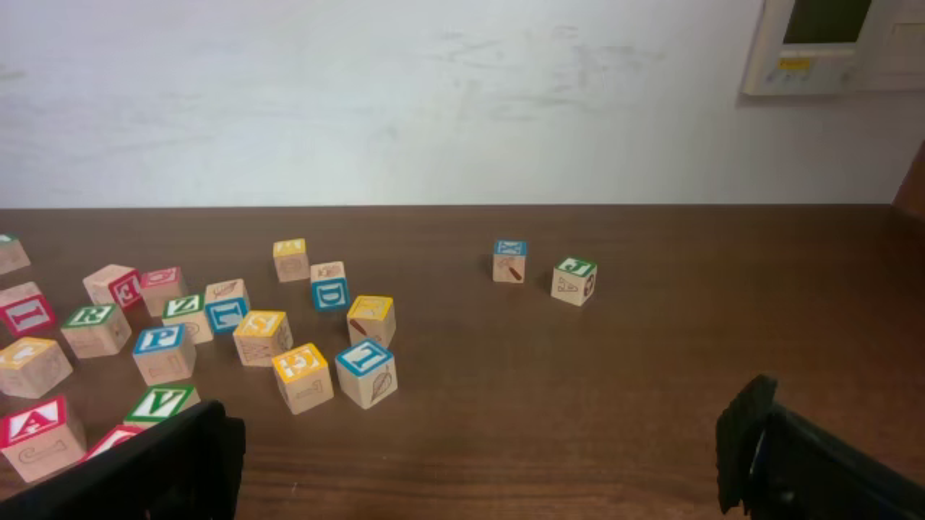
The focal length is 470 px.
Query: On a mirror-reversed display of this view, which side of the plain-faced cube at [165, 348] would the wooden cube at [367, 376] show up on, left or right?
Result: left
Query: To separate the plain-faced cube at [165, 348] from the gripper, is it good advice to move the plain-faced cube at [165, 348] toward the camera image's left?
Result: yes
